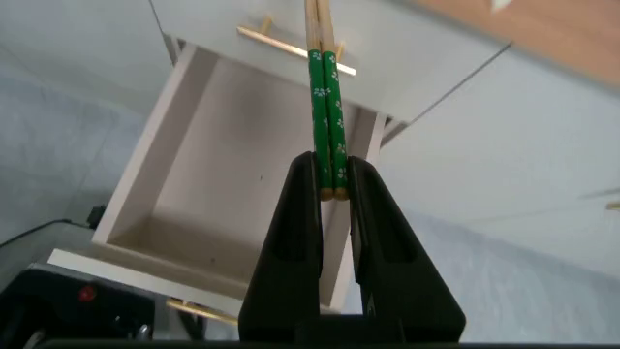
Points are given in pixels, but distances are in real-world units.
(1) Q: distance between point [50, 188] and point [46, 130]?
Solution: 161 millimetres.
(2) Estimate the distance between the camera and point [100, 151].
Solution: 841 millimetres.
(3) Camera-to-point [202, 286] range?
Solution: 428 millimetres.
